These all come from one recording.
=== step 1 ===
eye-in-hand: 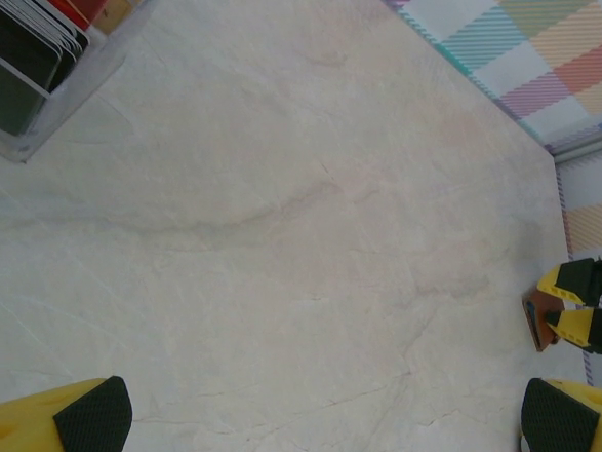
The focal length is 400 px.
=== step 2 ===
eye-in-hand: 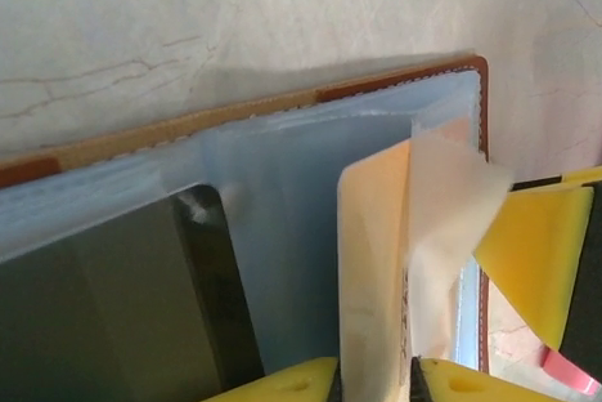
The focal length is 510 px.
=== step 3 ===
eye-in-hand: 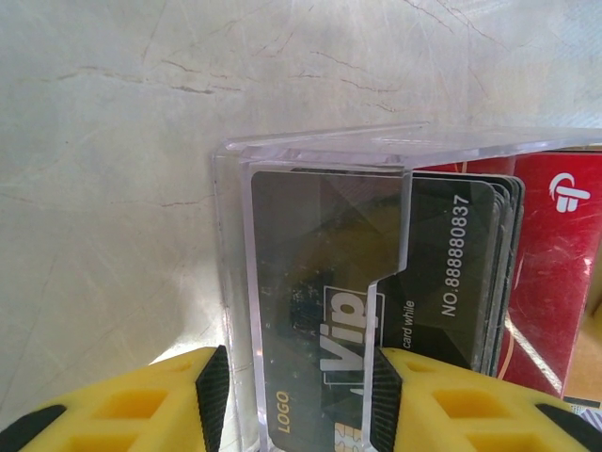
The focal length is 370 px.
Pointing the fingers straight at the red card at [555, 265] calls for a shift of 76 mm right and 15 mm up.
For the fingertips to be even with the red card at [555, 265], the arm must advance 24 mm.
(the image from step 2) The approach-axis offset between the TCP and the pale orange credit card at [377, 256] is 12 mm.
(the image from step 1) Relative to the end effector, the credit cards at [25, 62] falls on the left.
